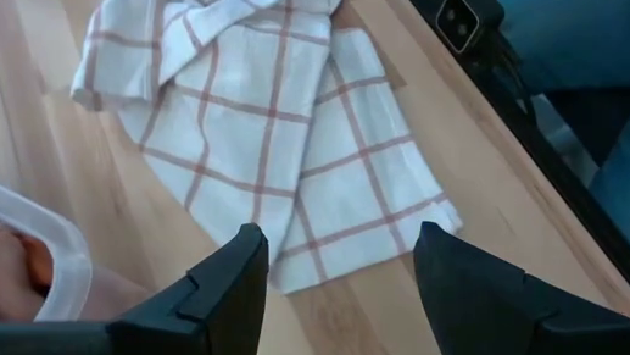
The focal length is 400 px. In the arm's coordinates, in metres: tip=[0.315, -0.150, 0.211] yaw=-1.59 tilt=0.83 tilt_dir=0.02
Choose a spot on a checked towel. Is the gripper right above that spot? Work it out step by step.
Checked towel: at (263, 111)
Going straight down, the gripper lands at: (332, 330)
Offset right in the picture: about -0.056 m
Offset up in the picture: about 0.182 m
Picture right, in the arm's axes = (cos(yaw), sin(yaw)) = (cos(-1.59), sin(-1.59)) = (-0.019, -1.000)
Picture up, in the arm's axes = (-sin(yaw), cos(yaw)) = (1.000, -0.019)
Move = offset right * picture right + offset up * picture up = -0.056 * (-0.019, -1.000) + 0.182 * (1.000, -0.019) = (0.183, 0.053) m
Target = tip + move = (0.315, -0.150) + (0.183, 0.053) = (0.498, -0.097) m
Distance to move = sqrt(0.183^2 + 0.053^2) = 0.191 m
Lined up (within 0.02 m)? 0.191 >= 0.02, so no
